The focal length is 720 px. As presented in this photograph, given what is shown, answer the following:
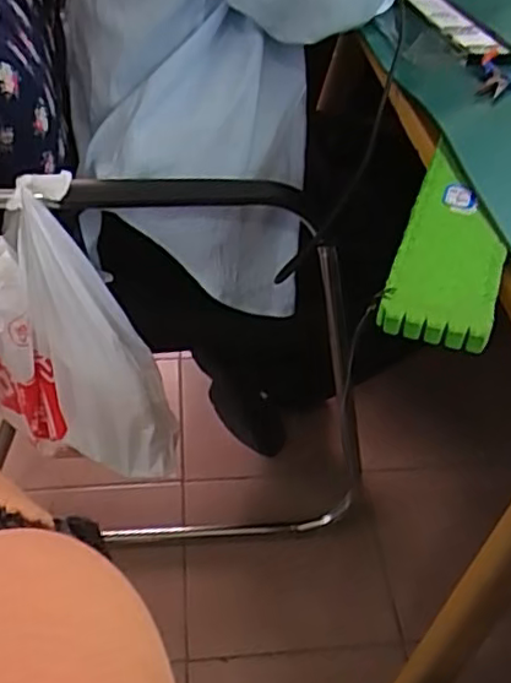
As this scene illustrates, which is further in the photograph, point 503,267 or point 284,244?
point 284,244

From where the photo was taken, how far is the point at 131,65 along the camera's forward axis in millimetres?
815

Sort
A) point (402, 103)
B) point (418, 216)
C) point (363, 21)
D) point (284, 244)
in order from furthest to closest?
point (284, 244)
point (363, 21)
point (402, 103)
point (418, 216)

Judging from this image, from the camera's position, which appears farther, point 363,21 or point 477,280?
point 363,21

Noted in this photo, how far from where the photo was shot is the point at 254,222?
2.750 ft

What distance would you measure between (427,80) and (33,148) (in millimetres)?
436

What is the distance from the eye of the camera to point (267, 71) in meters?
0.818

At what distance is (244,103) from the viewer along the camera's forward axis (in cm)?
81.3

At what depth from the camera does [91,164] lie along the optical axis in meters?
0.836

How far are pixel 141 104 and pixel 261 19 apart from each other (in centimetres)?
16.4

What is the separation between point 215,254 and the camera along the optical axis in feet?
2.789

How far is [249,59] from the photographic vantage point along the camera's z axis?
2.641 feet

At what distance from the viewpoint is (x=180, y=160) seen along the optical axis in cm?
80.7

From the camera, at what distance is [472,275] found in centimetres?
41.4

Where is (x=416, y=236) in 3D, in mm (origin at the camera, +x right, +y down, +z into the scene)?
(101, -66, 449)

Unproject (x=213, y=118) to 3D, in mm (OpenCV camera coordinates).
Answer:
(-47, -252, 812)

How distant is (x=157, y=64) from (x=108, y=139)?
4.01 inches

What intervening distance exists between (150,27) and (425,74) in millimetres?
314

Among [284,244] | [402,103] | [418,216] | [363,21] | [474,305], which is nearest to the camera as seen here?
[474,305]

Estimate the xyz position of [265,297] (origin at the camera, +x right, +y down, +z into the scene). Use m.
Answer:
(0.012, -0.055, 0.887)

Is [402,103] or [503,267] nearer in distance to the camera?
[503,267]

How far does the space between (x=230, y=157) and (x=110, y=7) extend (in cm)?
22.7

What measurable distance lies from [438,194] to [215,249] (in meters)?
0.398
